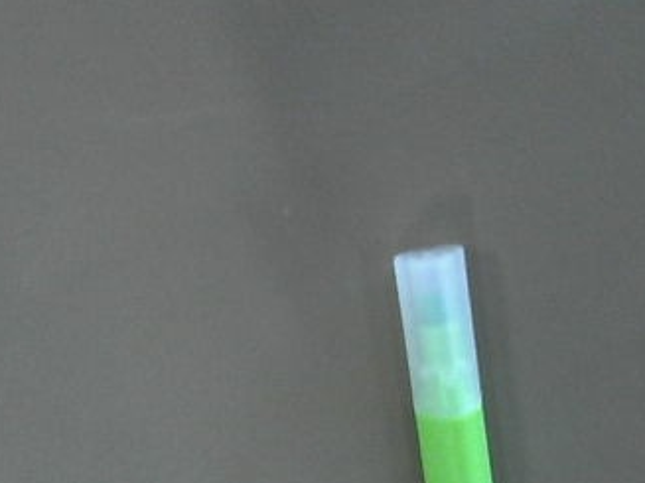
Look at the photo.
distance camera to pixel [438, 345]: 20.9 cm
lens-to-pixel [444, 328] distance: 20.8 cm
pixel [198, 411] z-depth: 21.5 cm
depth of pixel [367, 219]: 21.3 cm
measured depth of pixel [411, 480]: 22.1 cm
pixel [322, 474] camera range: 21.9 cm
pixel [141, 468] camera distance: 21.6 cm
